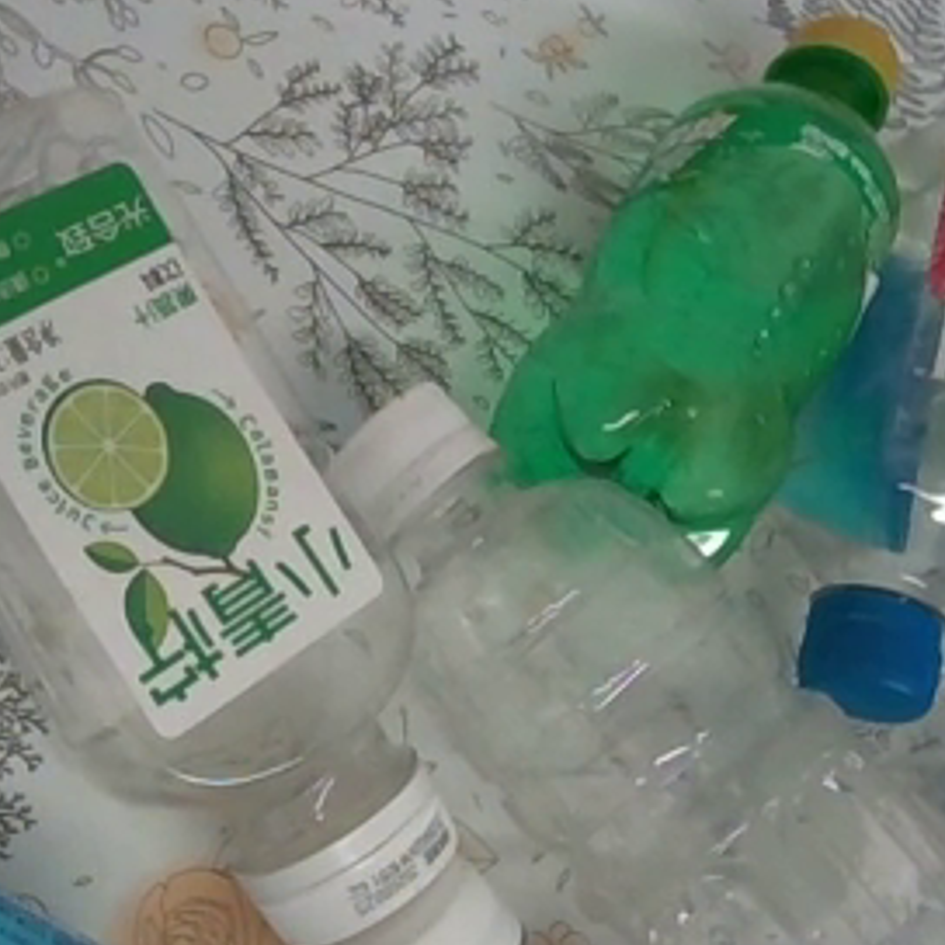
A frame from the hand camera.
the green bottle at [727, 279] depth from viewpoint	28.9 centimeters.
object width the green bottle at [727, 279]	5.9 centimeters.
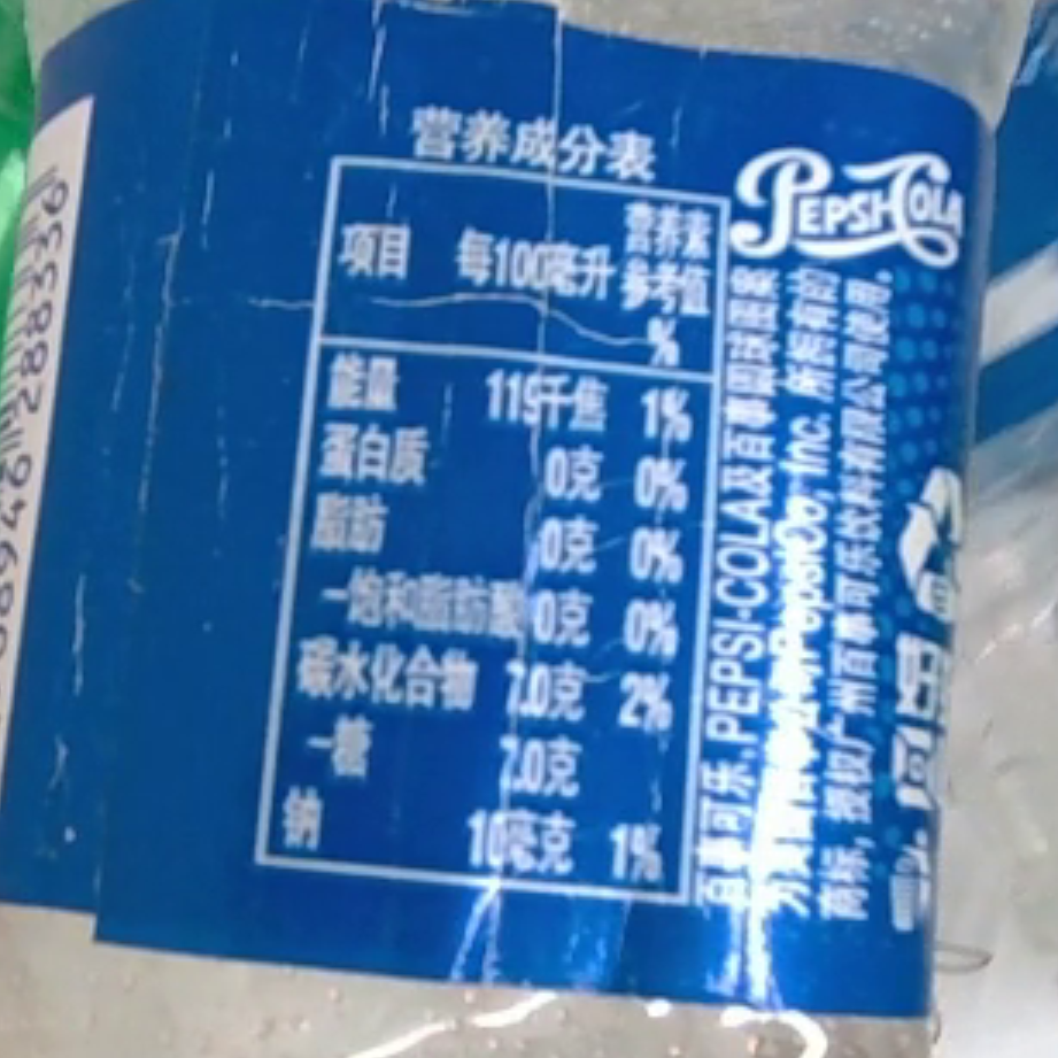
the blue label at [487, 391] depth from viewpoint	5.6 centimeters.
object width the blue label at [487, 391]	4.3 centimeters.
